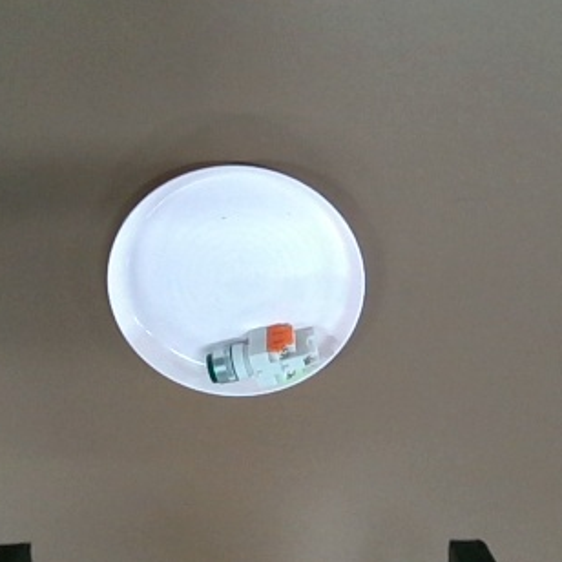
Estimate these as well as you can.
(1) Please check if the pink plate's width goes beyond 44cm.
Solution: No
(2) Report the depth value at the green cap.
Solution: Around 52.0cm
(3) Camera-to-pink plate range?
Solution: Around 51.2cm
